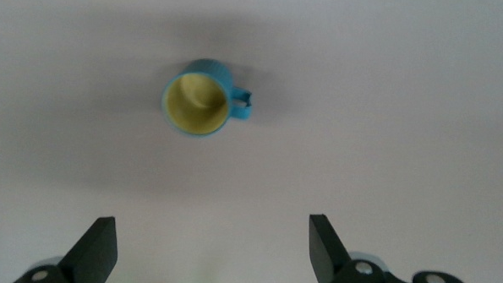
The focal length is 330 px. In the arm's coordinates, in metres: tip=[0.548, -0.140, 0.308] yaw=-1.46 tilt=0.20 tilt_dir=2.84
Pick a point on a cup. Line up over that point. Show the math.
Cup: pixel (199, 98)
Where the gripper would land: (243, 76)
Error right in the image ≈ -0.063 m
Error up in the image ≈ -0.032 m
Image right, in the arm's axes = (cos(yaw), sin(yaw)) = (cos(-1.46), sin(-1.46)) = (0.111, -0.994)
Image up, in the arm's axes = (-sin(yaw), cos(yaw)) = (0.994, 0.111)
Move = error right × image right + error up × image up = -0.063 × (0.111, -0.994) + (-0.032) × (0.994, 0.111) = (-0.039, 0.059) m
Goal = tip + move = (0.548, -0.140) + (-0.039, 0.059) = (0.509, -0.081) m
Length of the move = √((-0.039)² + 0.059²) = 0.071 m
Lined up before moving (within 0.02 m)? 0.071 ≥ 0.02, so no
